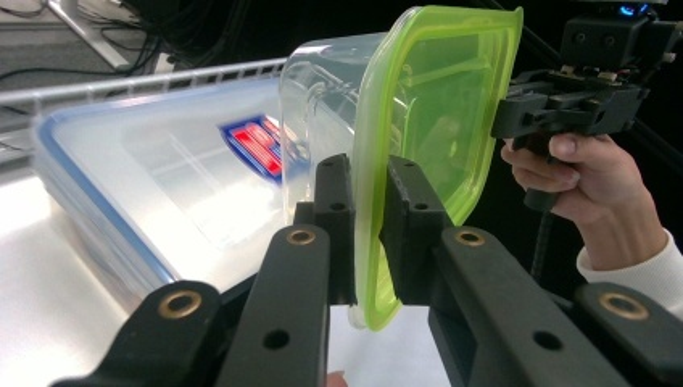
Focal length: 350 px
The z-distance from the camera to the surface at 361,231 is 0.11 m.
Along the camera's viewing axis, the surface at 591,133 is 0.23 m out.
Of the surface at 469,349 and the surface at 181,31, the one in front from the camera's view is the surface at 469,349.
